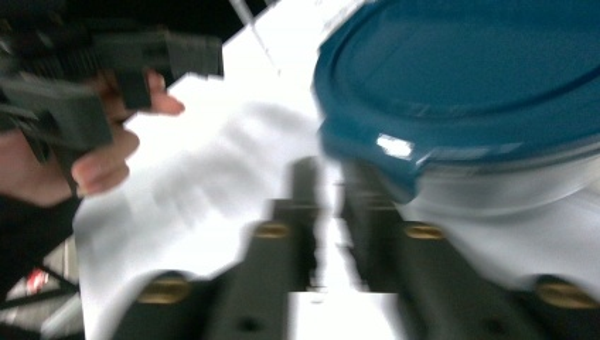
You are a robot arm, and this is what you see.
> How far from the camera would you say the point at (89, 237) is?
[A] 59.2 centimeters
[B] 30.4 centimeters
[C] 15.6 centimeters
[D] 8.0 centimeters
[B] 30.4 centimeters
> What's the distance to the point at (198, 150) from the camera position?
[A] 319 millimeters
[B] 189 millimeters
[A] 319 millimeters
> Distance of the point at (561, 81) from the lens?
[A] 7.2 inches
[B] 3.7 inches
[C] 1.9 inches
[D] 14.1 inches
[B] 3.7 inches
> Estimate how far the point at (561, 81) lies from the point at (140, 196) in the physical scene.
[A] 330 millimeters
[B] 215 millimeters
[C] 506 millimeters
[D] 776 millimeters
[A] 330 millimeters
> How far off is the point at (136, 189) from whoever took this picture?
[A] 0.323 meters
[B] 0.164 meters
[A] 0.323 meters
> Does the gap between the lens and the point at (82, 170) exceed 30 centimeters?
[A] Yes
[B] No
[B] No
